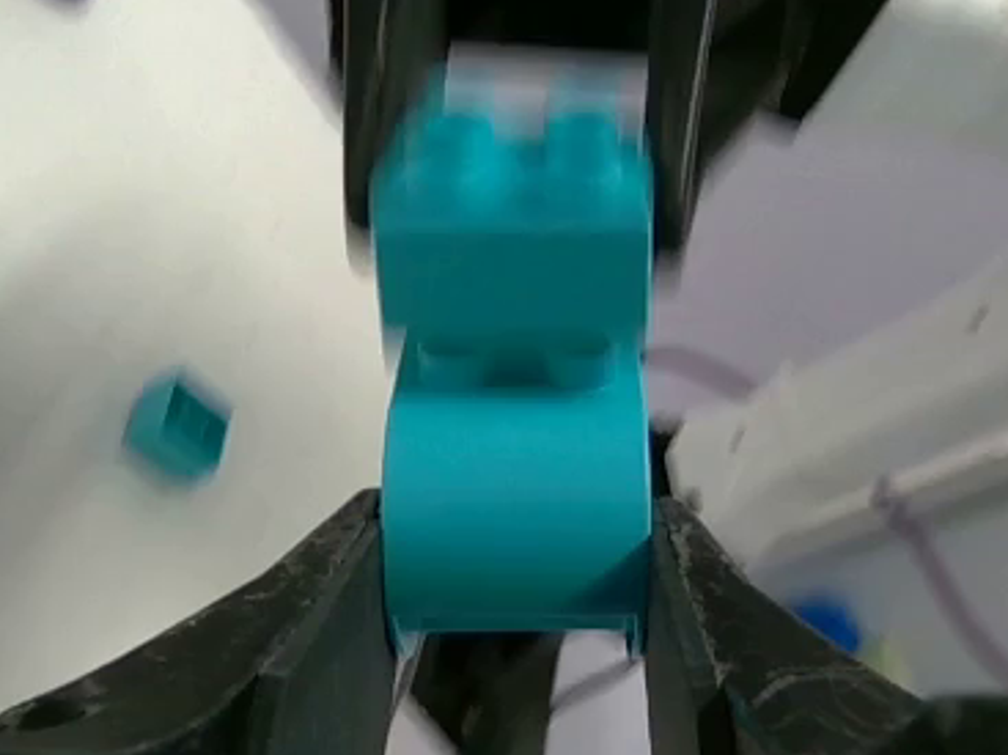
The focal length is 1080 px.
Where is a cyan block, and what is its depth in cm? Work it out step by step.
Position in the image: (177, 429)
Edges: (138, 398), (220, 457)
Size in pixels = sqrt((220 - 138)^2 + (457 - 398)^2) = 101 px
Physical size ≈ 3.9 cm
Depth = focal length * physical size / size in pixels = 1080 * 3.9 / 101 = 41.7 cm
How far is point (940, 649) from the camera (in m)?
1.023
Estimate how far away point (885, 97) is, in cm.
31.6
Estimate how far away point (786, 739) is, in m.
0.067
